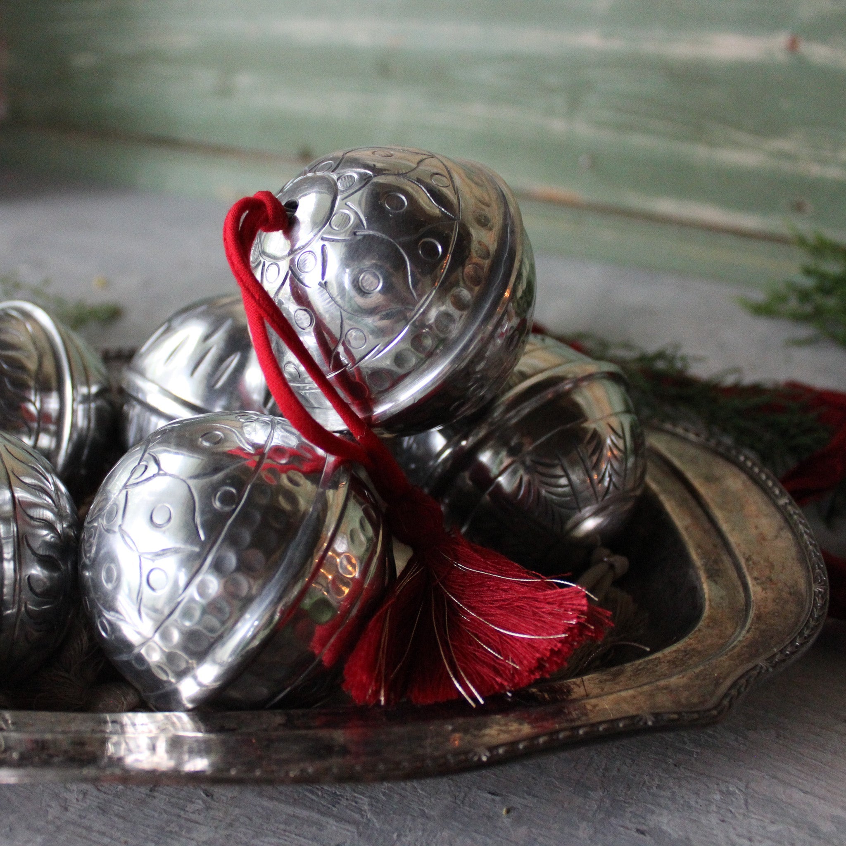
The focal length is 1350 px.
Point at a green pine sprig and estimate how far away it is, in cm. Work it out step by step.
Position in the image: (716, 403)
Edges: (563, 340), (825, 444)
Span in pixels = √((825 - 563)² + (444 - 340)²) = 282 px
Physical span ≈ 11.4 cm
Distance = focal length · physical span / span in pixels = 1350 · 11.4 / 282 = 54.6 cm
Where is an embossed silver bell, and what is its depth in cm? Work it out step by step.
Position in the image: (230, 562)
Edges: (93, 620), (375, 503)
Span in pixels = √((375 - 93)² + (620 - 503)²) = 305 px
Physical span ≈ 7.9 cm
Distance = focal length · physical span / span in pixels = 1350 · 7.9 / 305 = 35.0 cm
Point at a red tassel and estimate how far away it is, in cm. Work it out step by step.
Position in the image: (443, 572)
Edges: (223, 229), (507, 686)
Span in pixels = √((507 - 223)² + (686 - 229)²) = 538 px
Physical span ≈ 14.6 cm
Distance = focal length · physical span / span in pixels = 1350 · 14.6 / 538 = 36.6 cm
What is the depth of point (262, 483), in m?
0.351
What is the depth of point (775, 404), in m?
0.548
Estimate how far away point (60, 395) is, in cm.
41.7
